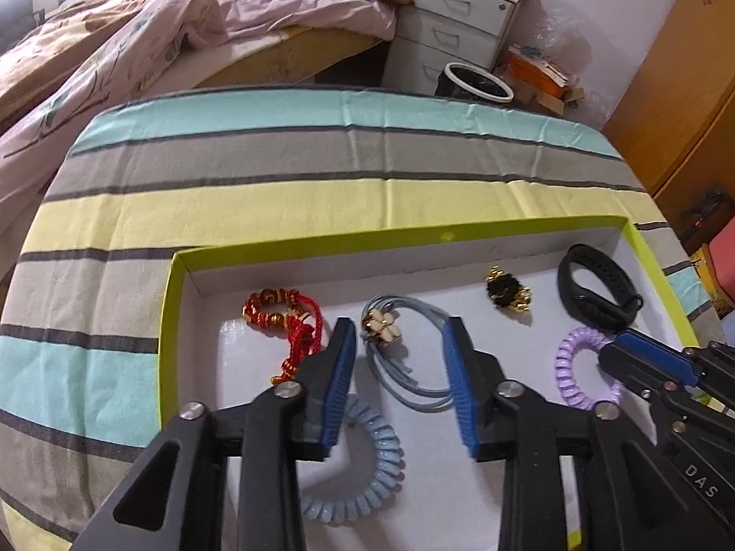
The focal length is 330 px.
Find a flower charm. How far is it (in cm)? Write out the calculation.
Position in the image: (380, 324)
Edges: (369, 311), (396, 340)
Apparent size = √((396 - 369)² + (340 - 311)²) = 40 px
Real size ≈ 1.7 cm
Distance = focal length × real size / apparent size = 330 × 1.7 / 40 = 14.0 cm
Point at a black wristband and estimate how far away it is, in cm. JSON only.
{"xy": [612, 317], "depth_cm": 16.1}
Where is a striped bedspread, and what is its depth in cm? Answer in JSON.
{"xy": [158, 178], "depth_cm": 16.7}
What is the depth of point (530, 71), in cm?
115.9
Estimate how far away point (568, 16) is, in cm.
107.6
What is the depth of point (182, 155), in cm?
18.2
